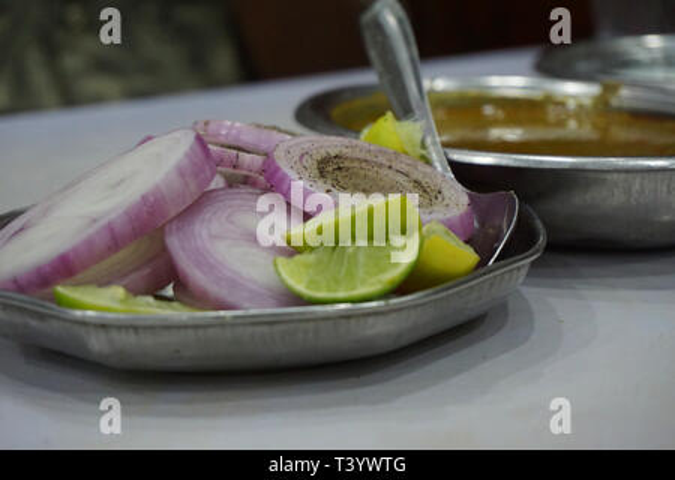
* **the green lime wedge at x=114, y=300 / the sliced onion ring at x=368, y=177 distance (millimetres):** 103
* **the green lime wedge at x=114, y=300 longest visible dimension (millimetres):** 40
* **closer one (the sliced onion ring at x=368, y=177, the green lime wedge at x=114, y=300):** green lime wedge
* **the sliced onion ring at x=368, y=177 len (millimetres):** 66
